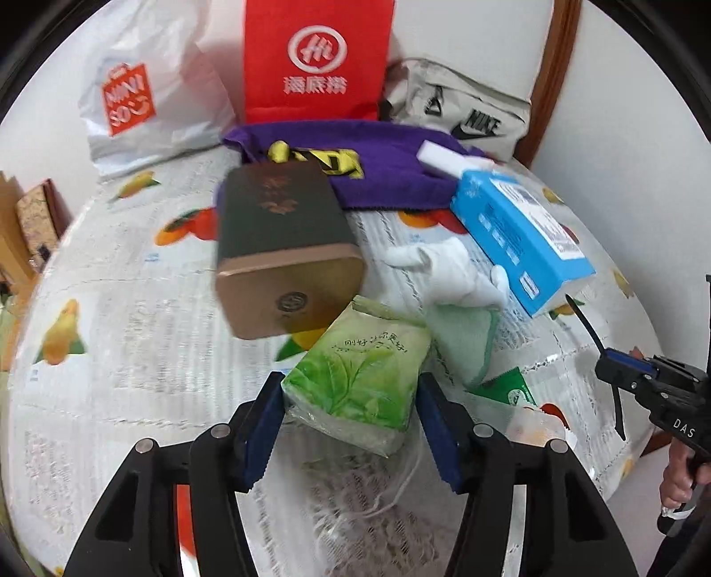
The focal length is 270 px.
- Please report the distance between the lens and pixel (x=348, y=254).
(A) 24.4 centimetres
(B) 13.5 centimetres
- B
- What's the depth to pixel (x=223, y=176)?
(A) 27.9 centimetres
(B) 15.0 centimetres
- A
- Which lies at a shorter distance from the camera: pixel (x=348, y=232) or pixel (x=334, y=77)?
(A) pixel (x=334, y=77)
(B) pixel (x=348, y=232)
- B
